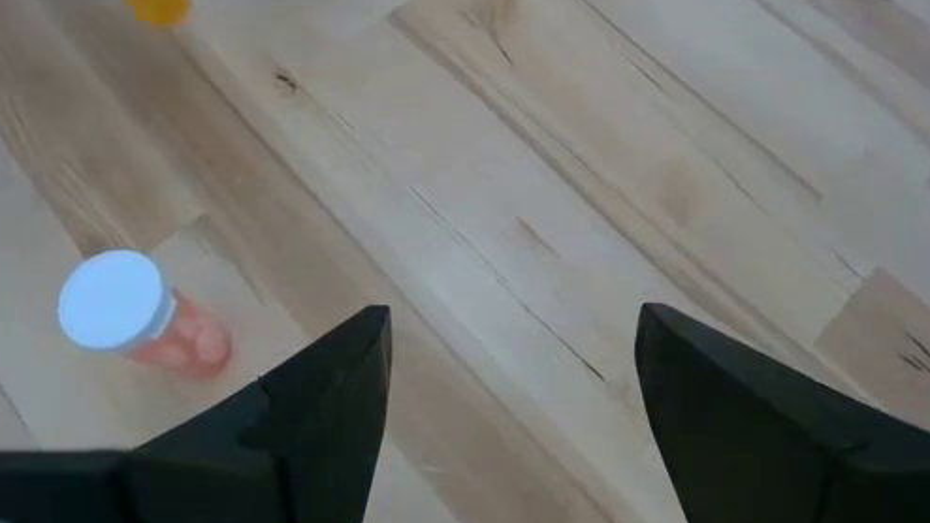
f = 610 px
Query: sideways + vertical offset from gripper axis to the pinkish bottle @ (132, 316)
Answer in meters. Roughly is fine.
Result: left: 0.09 m, down: 0.02 m
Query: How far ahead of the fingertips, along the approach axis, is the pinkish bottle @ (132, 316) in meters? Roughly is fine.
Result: 0.04 m
